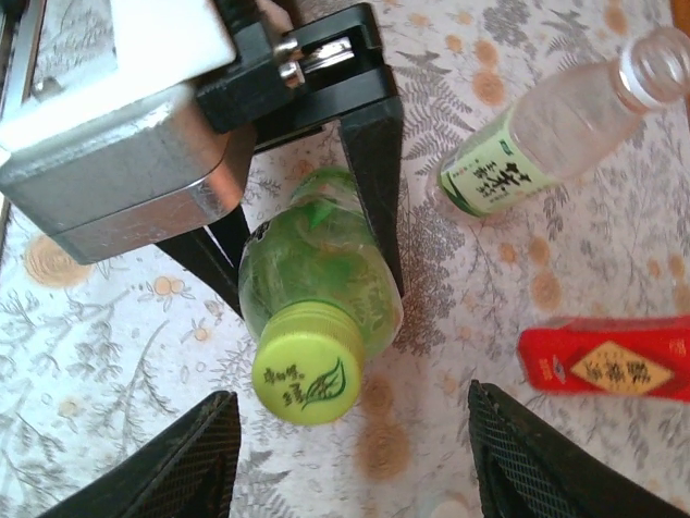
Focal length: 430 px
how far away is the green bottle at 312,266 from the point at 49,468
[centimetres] Straight-line distance, the point at 49,468 to the green bottle at 312,266: 23.6 centimetres.
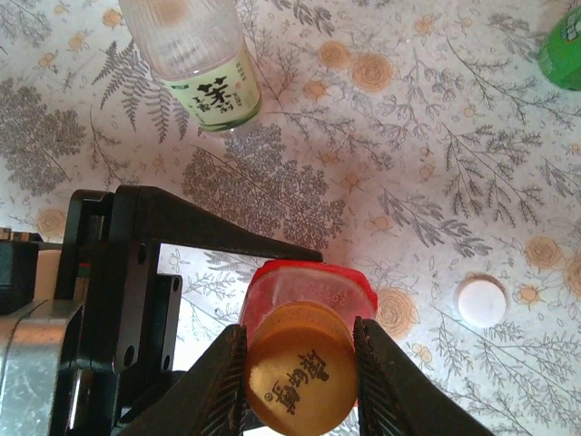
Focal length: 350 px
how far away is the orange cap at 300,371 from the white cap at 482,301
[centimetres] Straight-line distance, the white cap at 482,301 to the orange cap at 300,371: 25.6 centimetres.
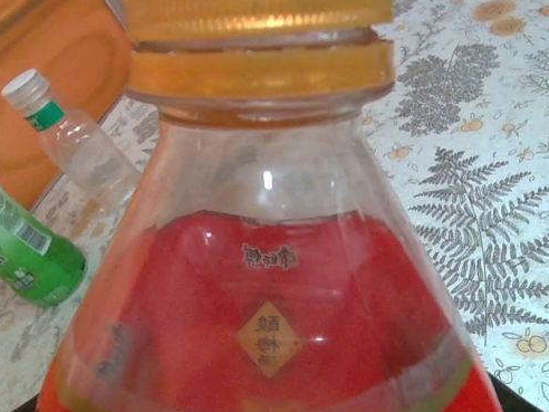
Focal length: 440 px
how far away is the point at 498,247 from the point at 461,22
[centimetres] Straight-line distance, the point at 461,22 to the point at 498,247: 28.5 centimetres.
